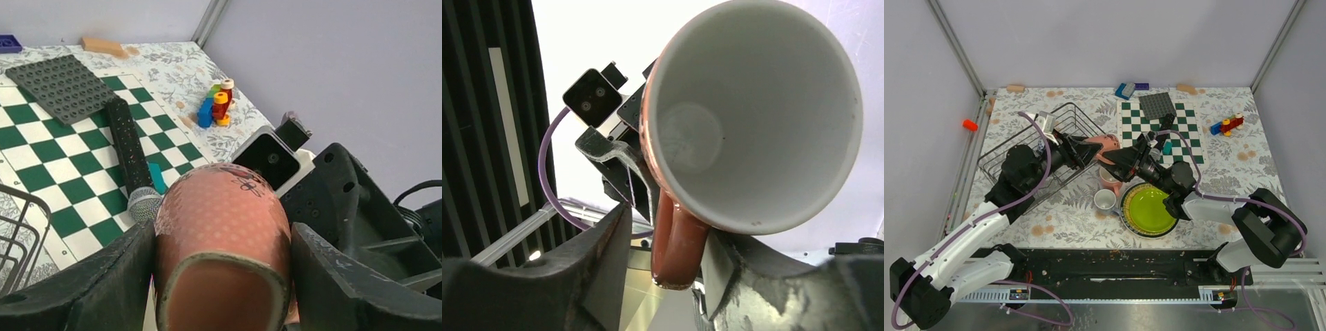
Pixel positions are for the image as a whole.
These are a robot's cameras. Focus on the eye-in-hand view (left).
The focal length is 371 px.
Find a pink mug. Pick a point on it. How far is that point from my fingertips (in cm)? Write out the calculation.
Where the fingertips would meet: pixel (222, 231), depth ≈ 14.9 cm
Pink mug: pixel (222, 215), depth ≈ 14.0 cm
Forward = object depth - fingertip depth = 14.0 - 14.9 = -0.9 cm
Right of the fingertips ≈ 0.0 cm
Down from the fingertips ≈ -0.7 cm
Distance = sqrt(forward^2 + right^2 + down^2) = sqrt((-0.9)^2 + 0.0^2 + (-0.7)^2) = 1.1 cm
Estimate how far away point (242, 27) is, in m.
0.868
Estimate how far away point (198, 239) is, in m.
0.131
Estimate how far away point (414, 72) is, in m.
0.682
